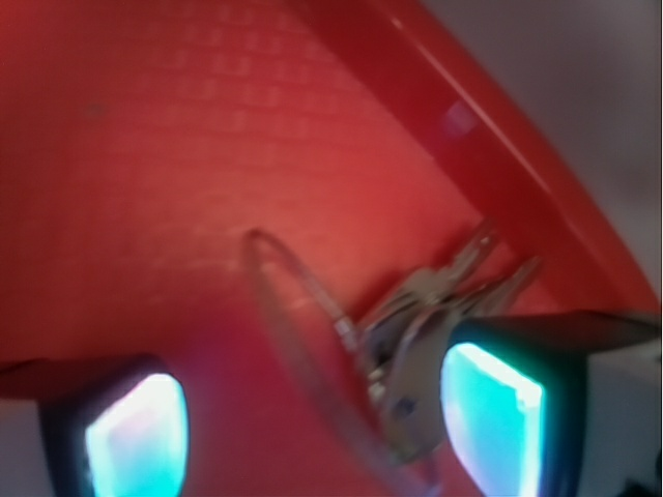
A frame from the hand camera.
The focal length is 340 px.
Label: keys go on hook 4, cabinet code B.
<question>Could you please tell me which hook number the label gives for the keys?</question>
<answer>The label says the keys go on hook 4.</answer>
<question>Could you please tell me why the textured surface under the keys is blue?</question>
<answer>It isn't blue; it's red.</answer>
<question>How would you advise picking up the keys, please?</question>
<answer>Grip the metal keys firmly, not the thin loop.</answer>
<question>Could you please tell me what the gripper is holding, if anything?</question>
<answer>It doesn't appear to be holding anything.</answer>
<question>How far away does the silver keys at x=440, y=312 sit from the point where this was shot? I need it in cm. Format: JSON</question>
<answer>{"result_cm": 7.7}</answer>
